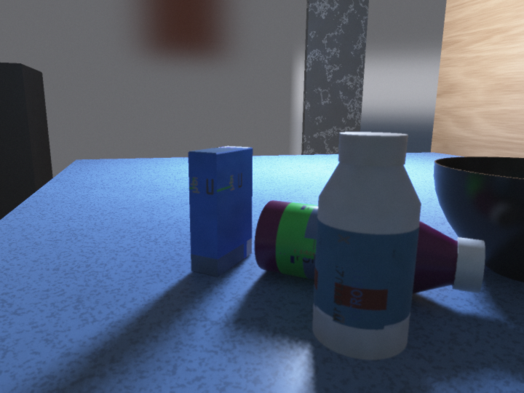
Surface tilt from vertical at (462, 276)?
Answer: 7 deg
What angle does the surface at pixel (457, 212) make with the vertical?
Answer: 22 deg
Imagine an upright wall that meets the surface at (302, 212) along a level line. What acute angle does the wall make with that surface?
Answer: 64 deg
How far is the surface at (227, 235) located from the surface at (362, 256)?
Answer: 119 millimeters
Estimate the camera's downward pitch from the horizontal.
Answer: 12 deg
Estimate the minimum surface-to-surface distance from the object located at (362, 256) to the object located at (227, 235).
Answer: 78 millimeters
